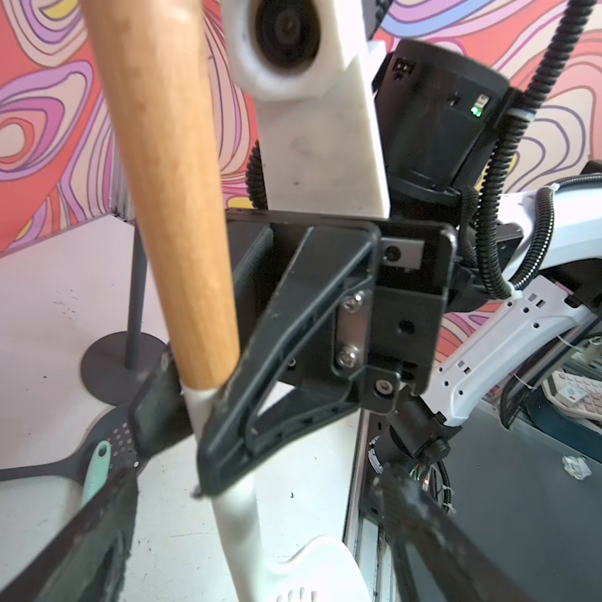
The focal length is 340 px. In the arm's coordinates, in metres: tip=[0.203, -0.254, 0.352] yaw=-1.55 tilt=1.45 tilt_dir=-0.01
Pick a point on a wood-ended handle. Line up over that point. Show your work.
Wood-ended handle: pixel (147, 38)
Spot straight below the gripper: (258, 486)
Gap right in the image ≈ -0.045 m
Gap up in the image ≈ 0.010 m
Image right, in the arm's axes = (cos(yaw), sin(yaw)) = (cos(-1.55), sin(-1.55)) = (0.021, -1.000)
Image up, in the arm's axes = (-sin(yaw), cos(yaw)) = (1.000, 0.021)
Move = gap right * image right + gap up * image up = -0.045 * (0.021, -1.000) + 0.010 * (1.000, 0.021) = (0.009, 0.045) m
New position = tip + move = (0.203, -0.254) + (0.009, 0.045) = (0.212, -0.209) m
Distance to move = sqrt(0.009^2 + 0.045^2) = 0.046 m
Lined up already (within 0.02 m)? 0.046 >= 0.02, so no
